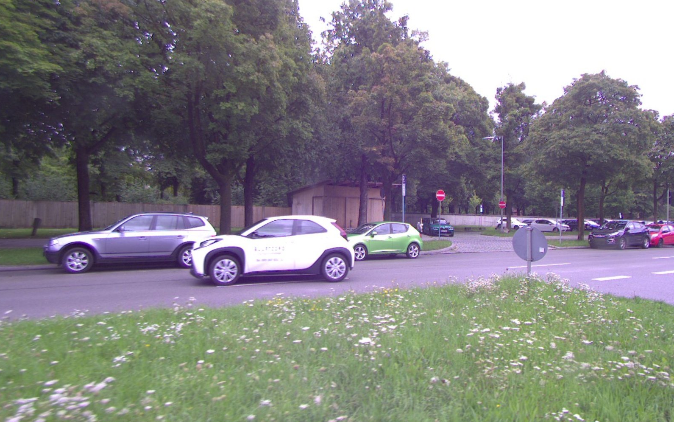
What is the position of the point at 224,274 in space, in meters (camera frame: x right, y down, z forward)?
(-2.71, 1.46, 10.26)

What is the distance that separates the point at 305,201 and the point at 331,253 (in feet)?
81.9

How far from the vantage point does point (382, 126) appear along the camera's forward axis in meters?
19.3

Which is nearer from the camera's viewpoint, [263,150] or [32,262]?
[32,262]

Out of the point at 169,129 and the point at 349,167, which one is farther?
the point at 349,167

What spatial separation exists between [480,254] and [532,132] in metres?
15.2

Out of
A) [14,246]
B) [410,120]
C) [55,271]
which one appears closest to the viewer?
[55,271]

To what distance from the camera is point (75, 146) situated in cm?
2073

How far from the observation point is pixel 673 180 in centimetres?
3117

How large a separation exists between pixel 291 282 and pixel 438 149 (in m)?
11.9

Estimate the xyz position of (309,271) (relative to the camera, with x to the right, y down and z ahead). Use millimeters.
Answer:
(-682, 1487, 10756)

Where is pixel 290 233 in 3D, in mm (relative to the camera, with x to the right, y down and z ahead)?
(-1040, 482, 9512)

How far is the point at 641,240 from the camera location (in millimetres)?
24394

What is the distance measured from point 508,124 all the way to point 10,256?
3611 centimetres

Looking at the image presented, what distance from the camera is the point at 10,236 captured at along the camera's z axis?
743 inches

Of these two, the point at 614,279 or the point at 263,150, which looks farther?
the point at 263,150

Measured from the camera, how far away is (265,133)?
2058cm

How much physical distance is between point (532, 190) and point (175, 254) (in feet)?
227

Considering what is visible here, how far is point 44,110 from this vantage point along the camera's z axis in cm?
1748

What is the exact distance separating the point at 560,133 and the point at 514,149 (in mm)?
10711

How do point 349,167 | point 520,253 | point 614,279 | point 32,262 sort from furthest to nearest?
point 349,167 > point 32,262 > point 614,279 > point 520,253

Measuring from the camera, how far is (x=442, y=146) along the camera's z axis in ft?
60.5

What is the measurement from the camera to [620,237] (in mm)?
23368
